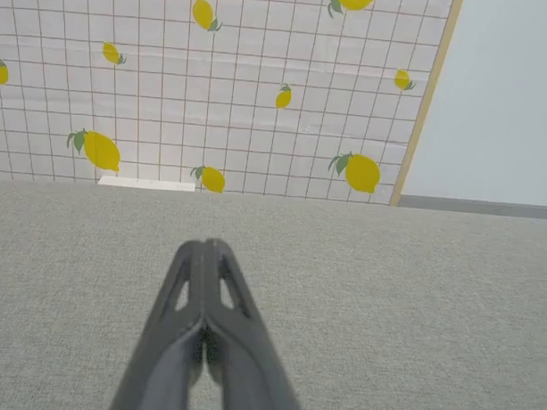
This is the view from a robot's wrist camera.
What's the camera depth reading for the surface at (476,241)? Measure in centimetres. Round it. 46 cm
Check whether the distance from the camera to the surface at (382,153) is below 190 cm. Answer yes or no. Yes
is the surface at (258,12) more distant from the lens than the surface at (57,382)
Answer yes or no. Yes
